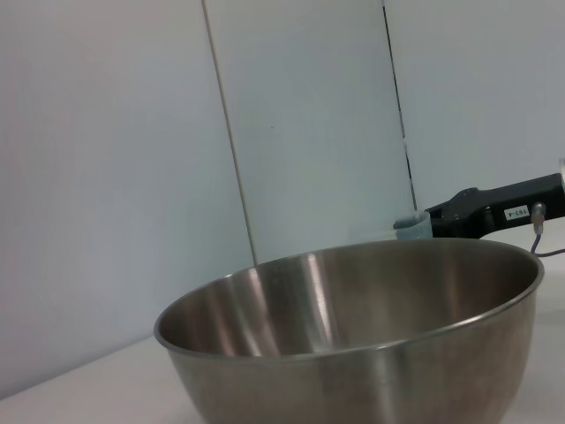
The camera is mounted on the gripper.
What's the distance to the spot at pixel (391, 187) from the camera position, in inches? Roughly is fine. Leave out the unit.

34

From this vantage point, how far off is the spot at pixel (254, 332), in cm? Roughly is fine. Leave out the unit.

36

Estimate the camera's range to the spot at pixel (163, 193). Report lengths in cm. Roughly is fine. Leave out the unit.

60

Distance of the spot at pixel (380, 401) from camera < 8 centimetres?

No

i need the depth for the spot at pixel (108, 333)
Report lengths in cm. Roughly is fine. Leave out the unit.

57

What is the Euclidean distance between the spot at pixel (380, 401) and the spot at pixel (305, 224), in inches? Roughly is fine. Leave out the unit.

21

